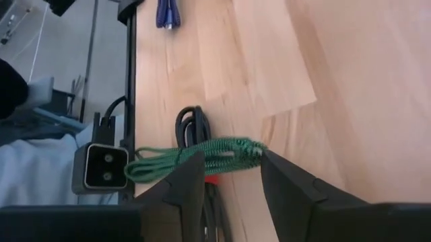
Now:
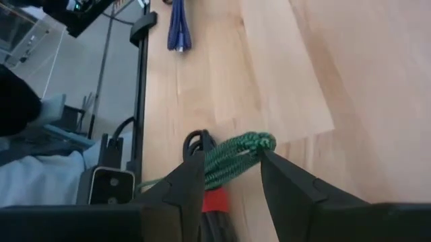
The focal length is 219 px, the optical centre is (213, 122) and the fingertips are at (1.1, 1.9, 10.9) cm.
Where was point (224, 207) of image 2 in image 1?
[213, 179]
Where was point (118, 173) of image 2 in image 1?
[112, 149]
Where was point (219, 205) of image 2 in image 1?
[209, 177]
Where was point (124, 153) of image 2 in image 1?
[117, 131]
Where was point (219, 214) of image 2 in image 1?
[209, 186]
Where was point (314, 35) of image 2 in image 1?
[301, 12]
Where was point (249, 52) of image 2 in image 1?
[237, 28]
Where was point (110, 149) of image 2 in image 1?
[102, 127]
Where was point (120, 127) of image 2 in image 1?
[112, 106]
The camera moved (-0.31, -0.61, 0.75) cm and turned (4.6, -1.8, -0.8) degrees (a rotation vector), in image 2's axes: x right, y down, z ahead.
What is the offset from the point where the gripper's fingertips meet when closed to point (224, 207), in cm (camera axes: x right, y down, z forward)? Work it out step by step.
Match in image 1: (213, 179)
Lens distortion: small
Corrected for the turn = (213, 179) rotated by (-4.6, 1.8, 0.8) degrees = (219, 198)
Disparity in y = 198 - 207 = -9 px, too small to triangulate
Depth by eye: about 15.3 cm
Right of the camera = (x - centre x) * depth / focal length = (224 - 213) * 15.3 / 219 = 0.8 cm
Down from the camera = (y - centre y) * depth / focal length = (207 - 122) * 15.3 / 219 = 5.9 cm
Offset = (right, down, depth) - fingertips = (0.8, 5.9, 15.3) - (1.1, 1.9, 10.9) = (-0.3, 4.0, 4.4) cm
Between the fingers? no
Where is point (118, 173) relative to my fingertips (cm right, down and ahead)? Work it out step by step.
Match in image 1: (112, 149)
Lens distortion: small
Corrected for the turn = (112, 149) rotated by (-4.6, 1.8, 0.8) degrees = (119, 165)
Disparity in y = 165 - 173 = -8 px, too small to triangulate
Depth by eye: about 21.8 cm
Right of the camera = (x - centre x) * depth / focal length = (118 - 213) * 21.8 / 219 = -9.5 cm
Down from the camera = (y - centre y) * depth / focal length = (173 - 122) * 21.8 / 219 = 5.1 cm
Offset = (right, down, depth) - fingertips = (-9.5, 5.1, 21.8) - (1.1, 1.9, 10.9) = (-10.6, 3.2, 10.9) cm
Between the fingers? no
